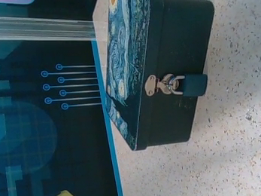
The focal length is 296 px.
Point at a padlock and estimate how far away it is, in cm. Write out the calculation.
Location: (195, 85)
Edges: (167, 85), (207, 85)
Size in the image = 207 − 167 = 40 px
Physical size ≈ 4.6 cm
Distance = focal length × physical size ÷ size in the image = 296 × 4.6 ÷ 40 = 34.0 cm
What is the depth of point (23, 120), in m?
0.717
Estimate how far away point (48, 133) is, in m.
0.731
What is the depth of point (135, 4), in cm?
29.9
